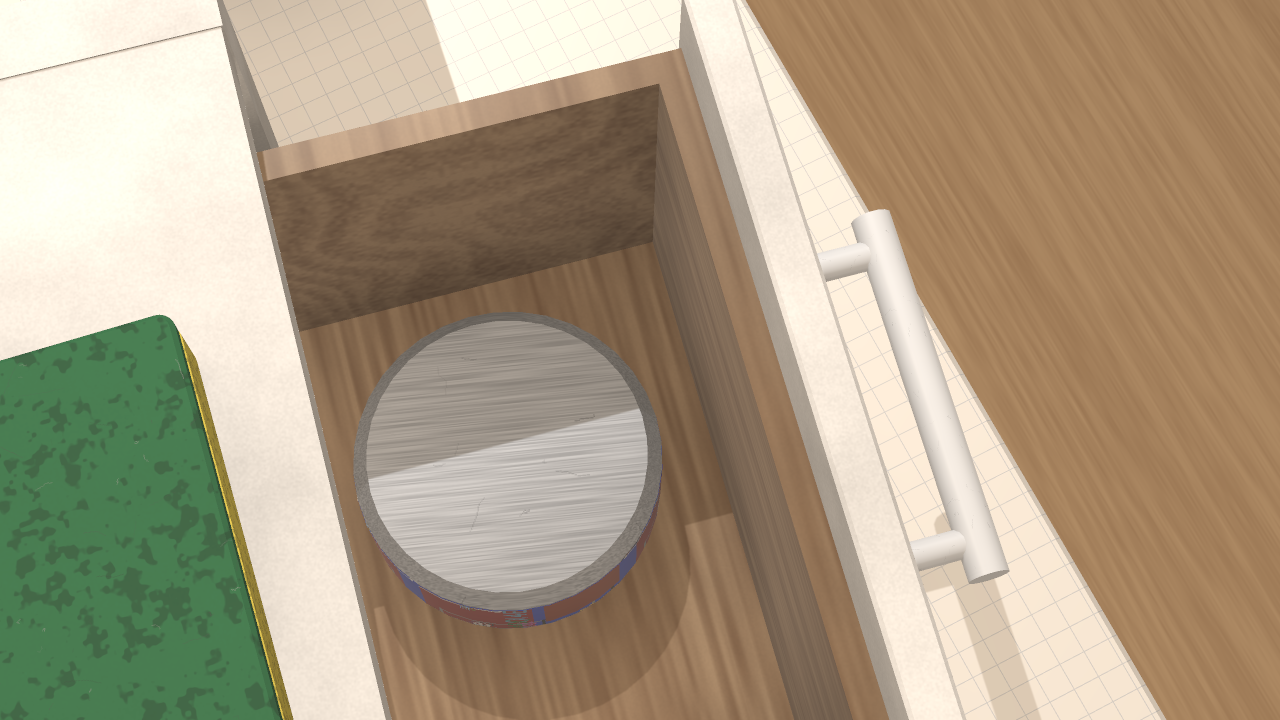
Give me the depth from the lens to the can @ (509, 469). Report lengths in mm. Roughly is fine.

577 mm

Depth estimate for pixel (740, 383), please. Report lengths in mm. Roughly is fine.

523 mm

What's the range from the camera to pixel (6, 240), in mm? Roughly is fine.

466 mm

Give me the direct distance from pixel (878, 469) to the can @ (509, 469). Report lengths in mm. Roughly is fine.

137 mm

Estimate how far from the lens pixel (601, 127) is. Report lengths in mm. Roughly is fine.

545 mm

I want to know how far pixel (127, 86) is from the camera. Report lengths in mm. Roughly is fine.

477 mm

